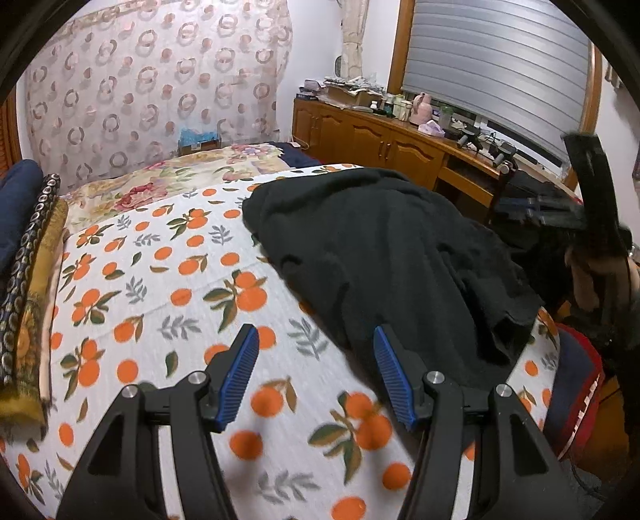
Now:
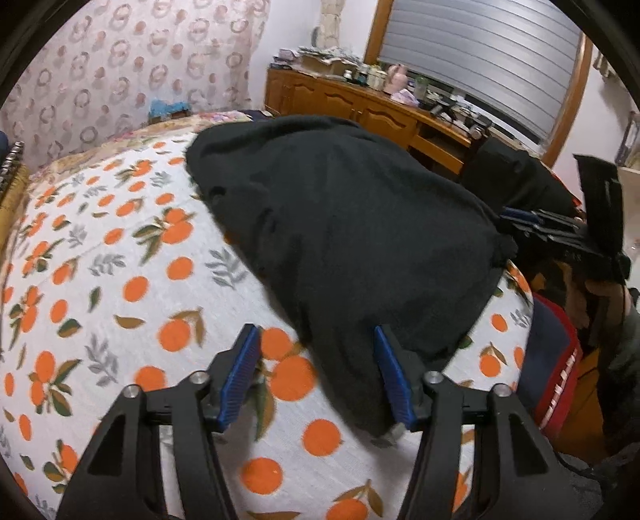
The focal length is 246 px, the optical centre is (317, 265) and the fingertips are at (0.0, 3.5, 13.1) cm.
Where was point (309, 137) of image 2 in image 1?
[367, 197]
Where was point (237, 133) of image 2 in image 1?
[297, 192]
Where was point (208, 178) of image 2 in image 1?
[277, 242]
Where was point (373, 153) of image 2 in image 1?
[428, 215]
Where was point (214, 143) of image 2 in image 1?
[277, 203]
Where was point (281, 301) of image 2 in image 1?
[365, 370]
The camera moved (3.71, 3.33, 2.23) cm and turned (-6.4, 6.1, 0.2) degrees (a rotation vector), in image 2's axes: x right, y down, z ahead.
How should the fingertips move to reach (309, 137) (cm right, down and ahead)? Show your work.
Match in image 1: (367, 197)
Lens distortion: too large to triangulate
Depth by eye ≈ 24.6 cm
Right of the camera ≈ -1.0 cm
Down from the camera ≈ -14.2 cm
Offset = (right, down, depth) - fingertips = (-1.0, -14.2, 24.6) - (0.0, 3.5, 13.1) = (-1.0, -17.7, 11.5) cm
Between the fingers? no
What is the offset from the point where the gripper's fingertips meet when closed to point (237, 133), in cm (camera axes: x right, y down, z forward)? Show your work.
Match in image 1: (297, 192)
Lens distortion: too large to triangulate
Depth by eye ≈ 23.1 cm
Right of the camera ≈ -8.9 cm
Down from the camera ≈ -14.5 cm
Offset = (right, down, depth) - fingertips = (-8.9, -14.5, 23.1) - (0.0, 3.5, 13.1) = (-8.9, -18.0, 10.0) cm
Between the fingers? no
